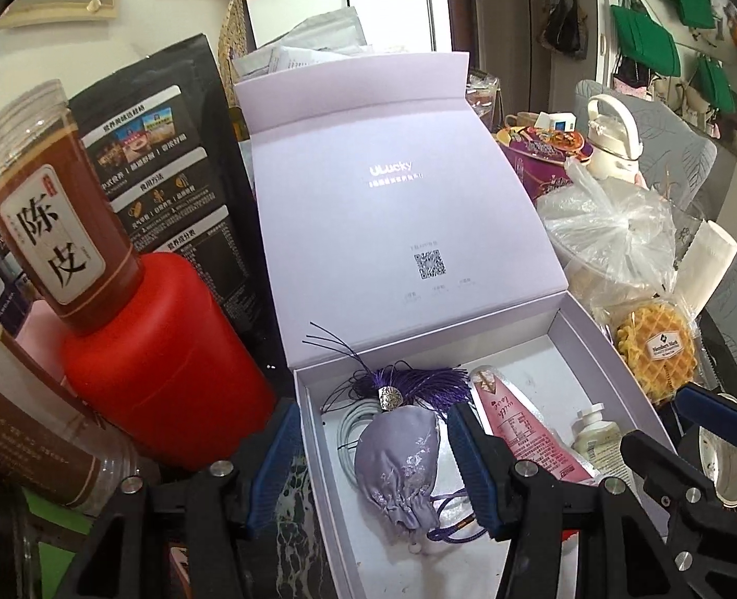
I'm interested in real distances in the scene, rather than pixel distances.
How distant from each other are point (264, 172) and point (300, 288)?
0.112 m

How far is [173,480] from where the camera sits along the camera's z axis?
15.0cm

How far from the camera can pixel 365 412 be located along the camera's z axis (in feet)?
0.740

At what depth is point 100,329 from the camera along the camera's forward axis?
11.3cm

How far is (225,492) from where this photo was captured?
0.212ft

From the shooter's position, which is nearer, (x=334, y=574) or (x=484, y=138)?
(x=334, y=574)

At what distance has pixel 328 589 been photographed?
142mm

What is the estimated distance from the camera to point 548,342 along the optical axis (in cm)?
25.1

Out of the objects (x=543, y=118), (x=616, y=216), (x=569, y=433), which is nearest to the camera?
(x=569, y=433)

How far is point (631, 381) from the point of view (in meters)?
0.162

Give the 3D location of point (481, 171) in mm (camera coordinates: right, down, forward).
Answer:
(96, -110, 247)

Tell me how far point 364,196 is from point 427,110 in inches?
4.94

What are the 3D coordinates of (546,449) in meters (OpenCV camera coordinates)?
(0.121, 0.099, 0.174)

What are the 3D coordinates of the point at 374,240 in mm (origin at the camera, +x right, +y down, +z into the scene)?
(4, -42, 226)

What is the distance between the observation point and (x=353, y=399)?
0.236 meters

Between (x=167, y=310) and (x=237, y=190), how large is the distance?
0.415 feet

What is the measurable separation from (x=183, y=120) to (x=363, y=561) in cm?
31.3

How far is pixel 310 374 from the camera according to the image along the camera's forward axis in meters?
0.206

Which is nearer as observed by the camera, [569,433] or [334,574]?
[334,574]

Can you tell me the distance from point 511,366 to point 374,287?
0.133 metres

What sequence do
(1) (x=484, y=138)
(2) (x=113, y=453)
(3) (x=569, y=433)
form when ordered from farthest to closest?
(1) (x=484, y=138) > (3) (x=569, y=433) > (2) (x=113, y=453)

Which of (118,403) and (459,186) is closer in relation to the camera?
(118,403)

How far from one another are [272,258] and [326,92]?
6.52 inches
